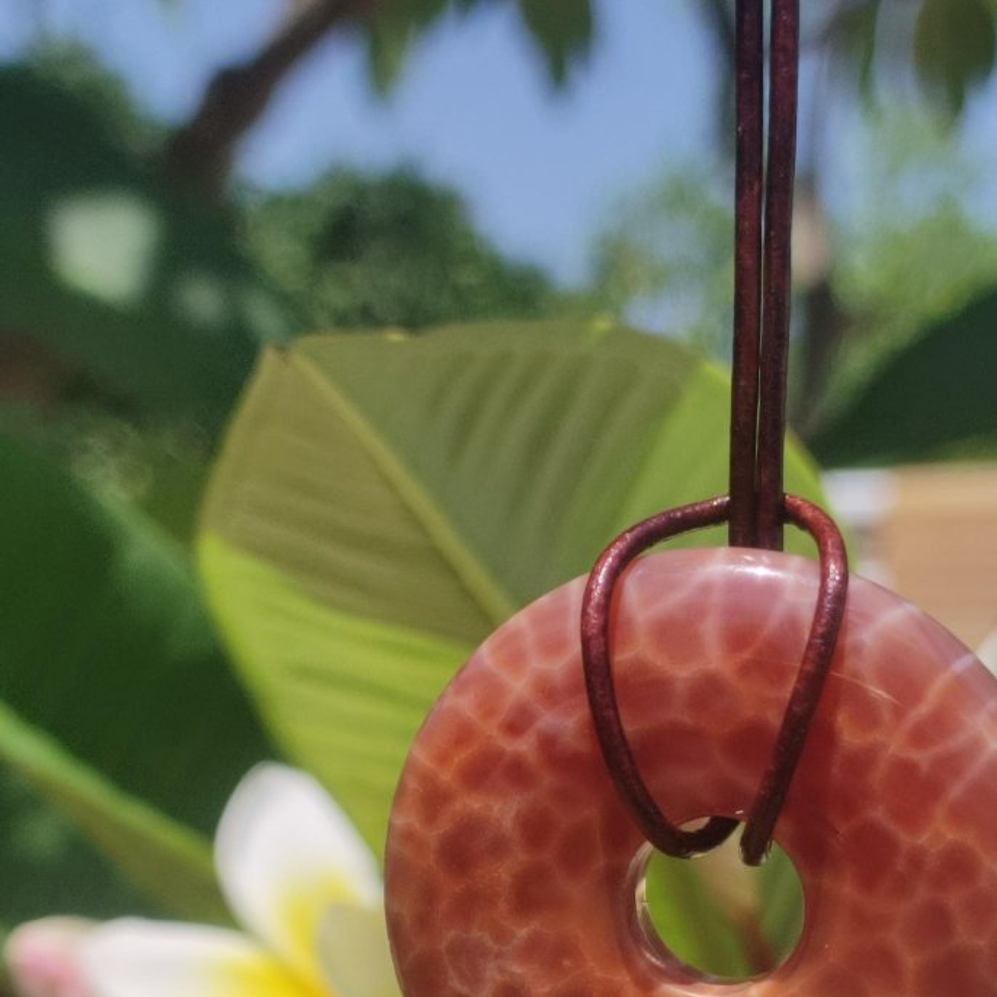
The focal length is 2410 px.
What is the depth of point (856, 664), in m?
0.21
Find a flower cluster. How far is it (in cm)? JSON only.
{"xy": [259, 990], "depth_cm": 29.5}
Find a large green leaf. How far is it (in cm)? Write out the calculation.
Location: (432, 509)
Edges: (233, 650), (677, 348)
Apparent span = √((677 - 233)² + (650 - 348)²) = 537 px
True span ≈ 6.6 cm
Depth = focal length · true span / apparent span = 2410 · 6.6 / 537 = 29.6 cm
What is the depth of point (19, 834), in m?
0.36
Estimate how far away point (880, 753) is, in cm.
21.4
